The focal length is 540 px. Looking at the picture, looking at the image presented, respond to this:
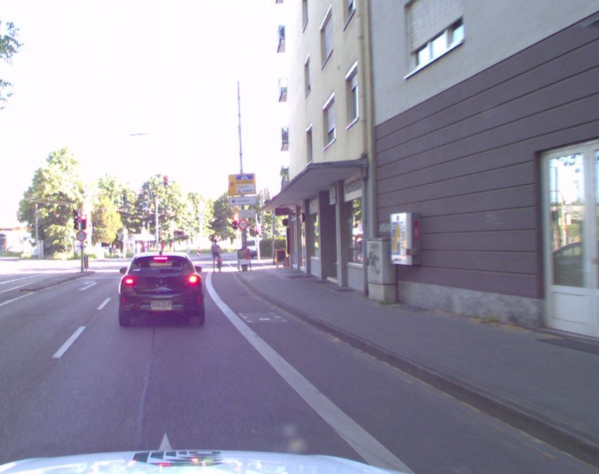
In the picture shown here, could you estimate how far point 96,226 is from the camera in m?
71.7

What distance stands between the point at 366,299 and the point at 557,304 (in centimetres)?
517

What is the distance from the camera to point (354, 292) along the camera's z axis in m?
14.8

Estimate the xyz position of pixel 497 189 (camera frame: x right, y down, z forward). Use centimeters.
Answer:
(284, -70, 923)

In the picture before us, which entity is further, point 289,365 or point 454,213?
point 454,213

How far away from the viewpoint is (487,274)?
9504 millimetres

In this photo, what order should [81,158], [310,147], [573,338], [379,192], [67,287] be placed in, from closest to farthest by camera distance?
[573,338] → [379,192] → [67,287] → [310,147] → [81,158]

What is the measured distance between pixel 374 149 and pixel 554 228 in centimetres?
562

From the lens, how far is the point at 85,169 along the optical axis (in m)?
70.1

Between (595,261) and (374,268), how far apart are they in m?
5.39

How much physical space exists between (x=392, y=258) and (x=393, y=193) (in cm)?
145

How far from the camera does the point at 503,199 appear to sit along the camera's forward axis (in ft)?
29.8

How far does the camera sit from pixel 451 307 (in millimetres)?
10523

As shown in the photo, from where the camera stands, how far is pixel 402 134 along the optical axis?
476 inches

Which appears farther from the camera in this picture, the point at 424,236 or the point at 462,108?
the point at 424,236

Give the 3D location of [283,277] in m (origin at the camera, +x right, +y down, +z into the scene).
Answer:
(-0.86, 1.60, 21.55)

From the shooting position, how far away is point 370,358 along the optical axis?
7.71 metres

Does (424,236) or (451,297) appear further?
(424,236)

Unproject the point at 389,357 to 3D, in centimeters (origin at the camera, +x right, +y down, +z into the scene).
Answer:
(105, 153, 738)

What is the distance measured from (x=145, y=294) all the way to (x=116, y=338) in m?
1.13

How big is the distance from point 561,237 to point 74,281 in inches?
785

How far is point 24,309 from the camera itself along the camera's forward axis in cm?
1235

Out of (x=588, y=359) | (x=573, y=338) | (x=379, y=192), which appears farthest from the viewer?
(x=379, y=192)
